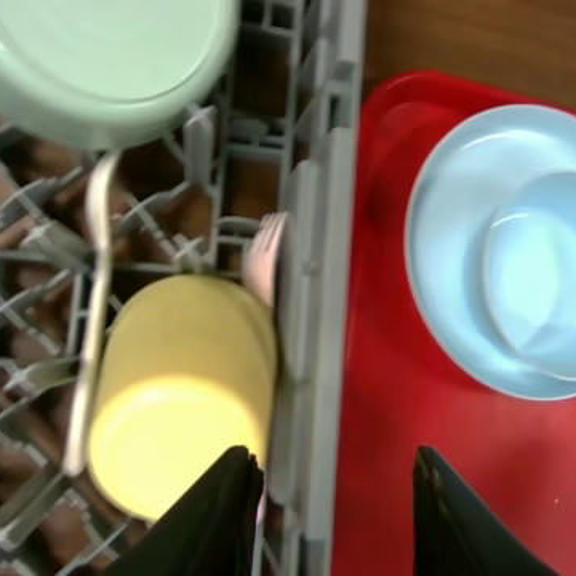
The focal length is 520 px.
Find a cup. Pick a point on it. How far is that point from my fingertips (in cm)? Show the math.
Where the fingertips would meet: pixel (332, 473), depth ≈ 9.5 cm
Cup: pixel (192, 352), depth ≈ 18.4 cm
Forward = object depth - fingertip depth = 18.4 - 9.5 = 8.9 cm
Right of the fingertips ≈ -5.0 cm
Down from the fingertips ≈ -1.1 cm
Straight-line distance = √(forward² + right² + down²) = √(8.9² + (-5.0)² + (-1.1)²) = 10.3 cm
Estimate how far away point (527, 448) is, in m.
0.329
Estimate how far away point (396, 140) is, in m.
0.321
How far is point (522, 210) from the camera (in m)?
0.337
